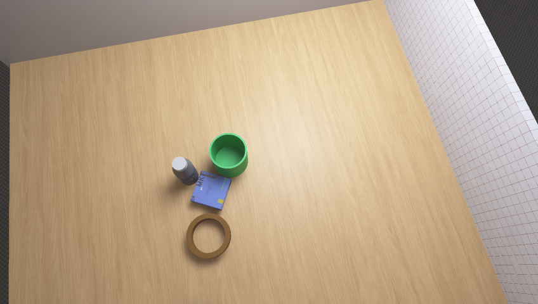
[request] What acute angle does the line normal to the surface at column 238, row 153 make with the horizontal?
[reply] about 89 deg
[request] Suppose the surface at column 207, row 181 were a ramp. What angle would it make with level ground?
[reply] about 0 deg
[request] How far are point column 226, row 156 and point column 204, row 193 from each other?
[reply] about 0.109 metres
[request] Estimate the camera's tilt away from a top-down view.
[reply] about 19 deg
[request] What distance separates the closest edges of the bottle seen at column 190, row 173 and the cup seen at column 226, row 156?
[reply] about 0.042 metres
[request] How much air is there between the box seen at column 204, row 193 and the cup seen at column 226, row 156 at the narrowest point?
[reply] about 0.007 metres
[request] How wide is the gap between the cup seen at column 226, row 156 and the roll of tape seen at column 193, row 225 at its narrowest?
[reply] about 0.096 metres
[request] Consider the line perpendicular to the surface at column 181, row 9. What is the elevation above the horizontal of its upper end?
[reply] about 0 deg
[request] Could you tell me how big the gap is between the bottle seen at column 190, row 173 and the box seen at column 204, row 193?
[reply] about 0.006 metres
